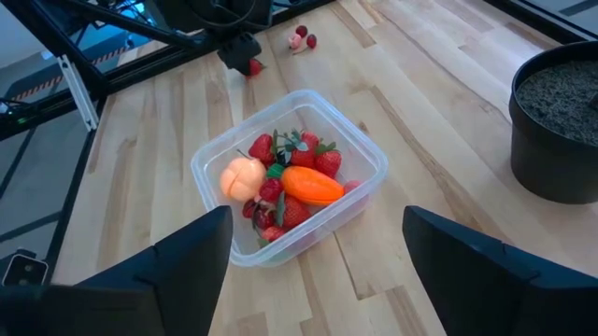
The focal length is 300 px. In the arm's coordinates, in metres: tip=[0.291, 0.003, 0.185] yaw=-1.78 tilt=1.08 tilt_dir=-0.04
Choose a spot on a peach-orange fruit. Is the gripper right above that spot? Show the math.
Peach-orange fruit: at (241, 175)
Going straight down, the gripper lands at: (379, 333)
Error right in the picture ≈ -0.122 m
Error up in the picture ≈ 0.156 m
Picture right, in the arm's axes = (cos(yaw), sin(yaw)) = (cos(-1.78), sin(-1.78)) = (-0.208, -0.978)
Picture up, in the arm's axes = (-sin(yaw), cos(yaw)) = (0.978, -0.208)
Move = error right × picture right + error up × picture up = -0.122 × (-0.208, -0.978) + 0.156 × (0.978, -0.208) = (0.178, 0.087) m
Goal = tip + move = (0.291, 0.003) + (0.178, 0.087) = (0.469, 0.090) m
Distance to move = √(0.178² + 0.087²) = 0.198 m
Lined up (within 0.02 m)? 0.198 ≥ 0.02, so no
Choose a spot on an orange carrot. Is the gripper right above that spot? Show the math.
Orange carrot: at (313, 185)
Going straight down, the gripper lands at: (379, 333)
Error right in the picture ≈ -0.043 m
Error up in the picture ≈ 0.134 m
Picture right, in the arm's axes = (cos(yaw), sin(yaw)) = (cos(-1.78), sin(-1.78)) = (-0.208, -0.978)
Picture up, in the arm's axes = (-sin(yaw), cos(yaw)) = (0.978, -0.208)
Move = error right × picture right + error up × picture up = -0.043 × (-0.208, -0.978) + 0.134 × (0.978, -0.208) = (0.140, 0.014) m
Goal = tip + move = (0.291, 0.003) + (0.140, 0.014) = (0.431, 0.017) m
Distance to move = √(0.140² + 0.014²) = 0.141 m
Lined up (within 0.02 m)? 0.141 ≥ 0.02, so no
